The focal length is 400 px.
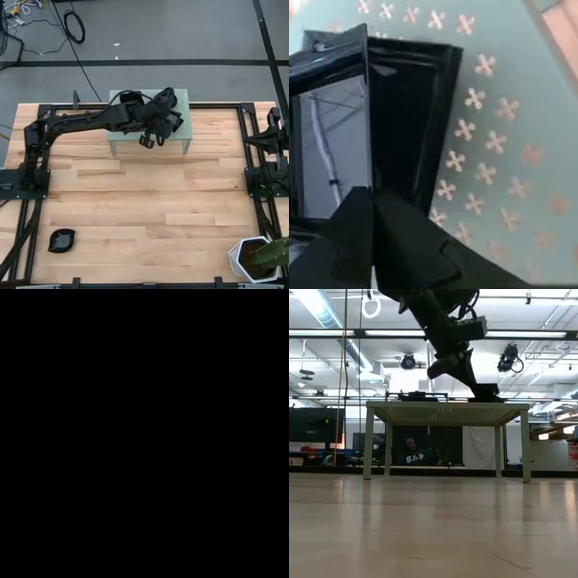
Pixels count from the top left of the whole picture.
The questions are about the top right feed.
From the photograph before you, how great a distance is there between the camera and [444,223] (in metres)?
0.15

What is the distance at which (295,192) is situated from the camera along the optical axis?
0.456ft

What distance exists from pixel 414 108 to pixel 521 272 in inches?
2.46

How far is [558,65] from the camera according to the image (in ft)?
0.42

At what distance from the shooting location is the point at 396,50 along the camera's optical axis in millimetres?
133

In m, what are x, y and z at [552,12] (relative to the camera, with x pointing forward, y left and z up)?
(0.279, -0.073, 0.084)

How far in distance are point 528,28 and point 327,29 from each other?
0.08 m

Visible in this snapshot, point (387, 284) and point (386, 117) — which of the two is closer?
point (387, 284)

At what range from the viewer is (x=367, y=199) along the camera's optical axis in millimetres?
95

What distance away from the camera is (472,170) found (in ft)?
0.47

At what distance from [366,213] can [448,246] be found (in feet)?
0.07

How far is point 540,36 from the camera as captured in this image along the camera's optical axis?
0.426 feet

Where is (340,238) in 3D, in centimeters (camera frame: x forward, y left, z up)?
(7.2, 1.7, -1.7)

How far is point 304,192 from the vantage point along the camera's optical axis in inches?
5.44

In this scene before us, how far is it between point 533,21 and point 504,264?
0.08 metres

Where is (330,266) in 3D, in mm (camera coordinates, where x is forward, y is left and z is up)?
(62, 16, -19)

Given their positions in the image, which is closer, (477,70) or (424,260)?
(424,260)

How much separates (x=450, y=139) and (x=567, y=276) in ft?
0.18

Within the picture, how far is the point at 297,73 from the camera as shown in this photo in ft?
0.43

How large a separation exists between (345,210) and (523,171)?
0.07 meters
